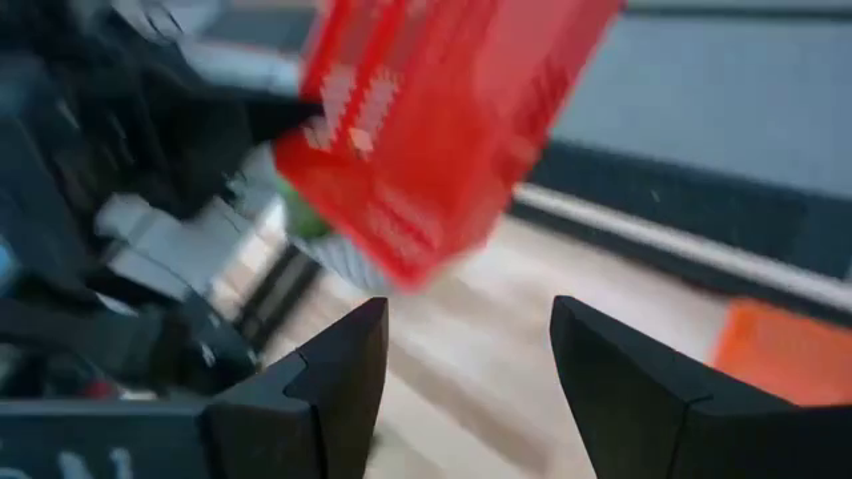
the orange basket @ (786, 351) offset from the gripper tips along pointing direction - 192 millimetres.
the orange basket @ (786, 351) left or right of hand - Right.
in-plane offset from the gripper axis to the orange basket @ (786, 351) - Right 276 millimetres and down 147 millimetres.
